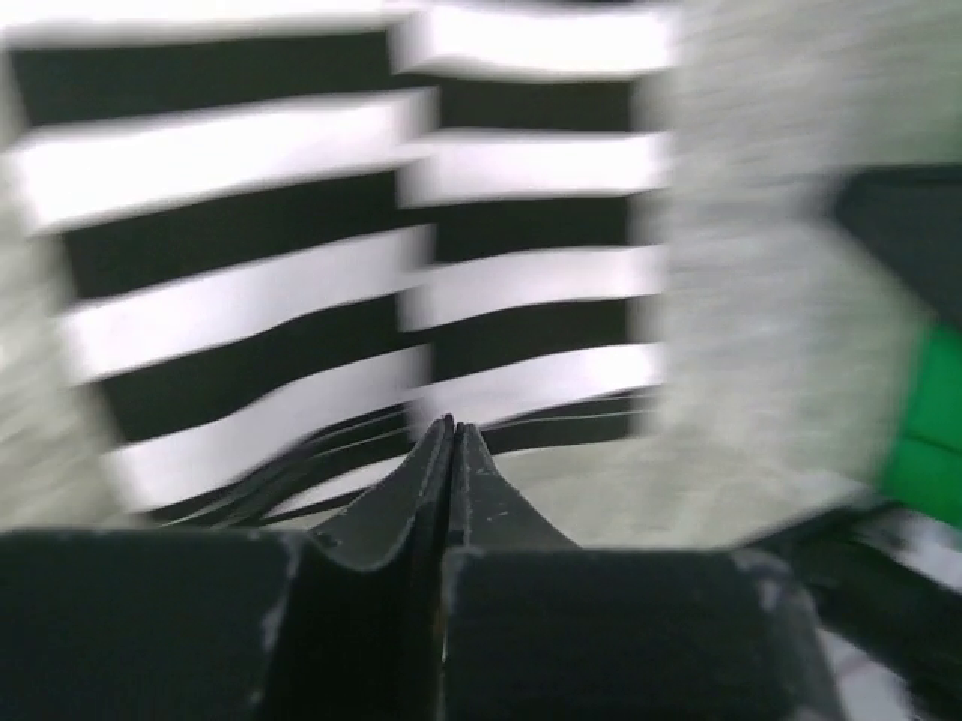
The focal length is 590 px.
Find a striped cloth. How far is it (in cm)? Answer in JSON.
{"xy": [346, 221], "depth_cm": 17.8}
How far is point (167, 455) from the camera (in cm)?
17.2
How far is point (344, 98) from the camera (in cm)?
16.7
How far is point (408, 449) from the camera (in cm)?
21.2
